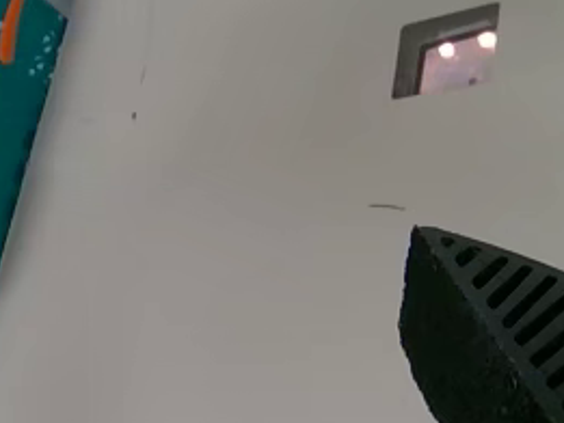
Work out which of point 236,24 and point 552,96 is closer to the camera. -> Closer: point 552,96
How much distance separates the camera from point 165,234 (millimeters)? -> 600 mm, roughly.
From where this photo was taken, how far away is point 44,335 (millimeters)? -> The camera is 639 mm from point 44,335.
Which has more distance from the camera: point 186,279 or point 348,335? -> Point 186,279 is deeper.
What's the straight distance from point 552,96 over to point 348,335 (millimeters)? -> Roughly 165 mm in a straight line.
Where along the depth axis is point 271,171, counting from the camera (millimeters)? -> It's roughly 563 mm from the lens.
